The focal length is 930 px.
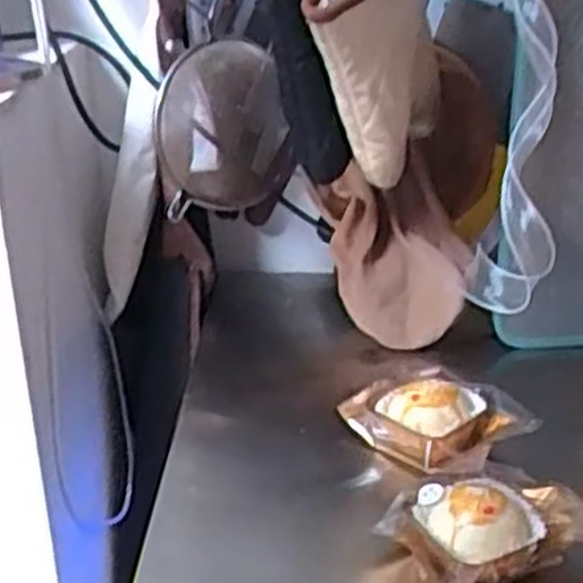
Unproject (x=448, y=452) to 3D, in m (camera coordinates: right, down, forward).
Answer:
(0.106, 0.109, 0.632)

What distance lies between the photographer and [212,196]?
793mm

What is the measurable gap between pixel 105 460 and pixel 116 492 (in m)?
0.035

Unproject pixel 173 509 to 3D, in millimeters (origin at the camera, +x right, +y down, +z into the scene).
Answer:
(-118, 220, 966)

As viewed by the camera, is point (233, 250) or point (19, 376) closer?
point (19, 376)

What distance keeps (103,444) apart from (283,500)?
0.189 meters

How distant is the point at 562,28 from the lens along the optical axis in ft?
2.134

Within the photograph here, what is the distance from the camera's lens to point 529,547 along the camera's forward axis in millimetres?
536

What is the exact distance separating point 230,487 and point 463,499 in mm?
407

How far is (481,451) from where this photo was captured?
2.055 feet

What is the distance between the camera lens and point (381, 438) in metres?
0.665

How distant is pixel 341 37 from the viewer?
2.105ft

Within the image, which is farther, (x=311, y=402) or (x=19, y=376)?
(x=311, y=402)

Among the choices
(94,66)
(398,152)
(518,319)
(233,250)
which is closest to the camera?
(398,152)

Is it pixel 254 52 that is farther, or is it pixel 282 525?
pixel 282 525

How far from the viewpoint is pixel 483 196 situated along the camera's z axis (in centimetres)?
90.9

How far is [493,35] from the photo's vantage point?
0.842 m

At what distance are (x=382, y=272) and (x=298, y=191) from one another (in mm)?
109

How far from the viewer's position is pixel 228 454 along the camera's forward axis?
914 mm

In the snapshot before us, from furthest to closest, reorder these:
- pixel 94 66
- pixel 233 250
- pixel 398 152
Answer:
1. pixel 233 250
2. pixel 94 66
3. pixel 398 152

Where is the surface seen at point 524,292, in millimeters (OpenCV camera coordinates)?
(187, 1, 744)

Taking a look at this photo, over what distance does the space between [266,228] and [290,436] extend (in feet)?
0.693

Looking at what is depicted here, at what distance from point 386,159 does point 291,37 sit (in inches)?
4.56
